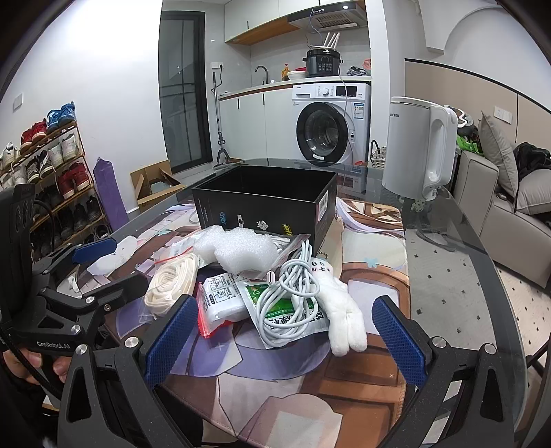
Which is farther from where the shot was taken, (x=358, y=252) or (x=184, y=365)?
(x=358, y=252)

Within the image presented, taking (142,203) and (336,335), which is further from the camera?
(142,203)

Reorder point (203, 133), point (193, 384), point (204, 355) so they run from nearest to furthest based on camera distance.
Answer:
1. point (193, 384)
2. point (204, 355)
3. point (203, 133)

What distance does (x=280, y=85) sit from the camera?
1466mm

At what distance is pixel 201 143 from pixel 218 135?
220mm

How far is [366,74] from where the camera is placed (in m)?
1.059

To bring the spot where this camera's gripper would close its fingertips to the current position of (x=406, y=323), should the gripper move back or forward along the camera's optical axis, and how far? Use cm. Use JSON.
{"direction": "back", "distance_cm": 5.1}

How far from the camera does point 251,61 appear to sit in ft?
6.619

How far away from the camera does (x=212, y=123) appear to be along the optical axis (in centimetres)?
214.4

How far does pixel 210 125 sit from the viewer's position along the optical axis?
213.9 cm

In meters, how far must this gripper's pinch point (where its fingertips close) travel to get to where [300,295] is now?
0.028

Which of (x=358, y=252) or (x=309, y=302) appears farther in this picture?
(x=358, y=252)

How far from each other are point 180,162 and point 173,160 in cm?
10.6

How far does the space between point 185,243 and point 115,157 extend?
1475mm

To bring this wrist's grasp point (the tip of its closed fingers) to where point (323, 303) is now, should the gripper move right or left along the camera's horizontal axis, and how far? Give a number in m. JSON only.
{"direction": "right", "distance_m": 0.030}

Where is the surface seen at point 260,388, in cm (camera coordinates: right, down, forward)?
(-1.9, 11.1, 12.7)

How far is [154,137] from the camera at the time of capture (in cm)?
123.2

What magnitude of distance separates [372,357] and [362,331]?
0.109ft

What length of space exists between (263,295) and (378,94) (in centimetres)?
141.7

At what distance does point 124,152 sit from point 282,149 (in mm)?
1359

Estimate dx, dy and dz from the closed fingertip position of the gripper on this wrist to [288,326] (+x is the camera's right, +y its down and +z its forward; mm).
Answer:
(1, 26, 12)

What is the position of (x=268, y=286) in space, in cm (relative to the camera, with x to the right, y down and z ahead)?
(-1.5, 4.1, 17.8)

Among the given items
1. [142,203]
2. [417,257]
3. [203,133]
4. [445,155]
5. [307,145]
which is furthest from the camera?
[203,133]

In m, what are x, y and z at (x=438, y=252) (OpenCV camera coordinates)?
(0.224, 0.020, 0.251)

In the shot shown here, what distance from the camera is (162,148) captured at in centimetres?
131.7

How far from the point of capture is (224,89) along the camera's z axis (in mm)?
2020

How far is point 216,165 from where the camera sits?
2406 millimetres
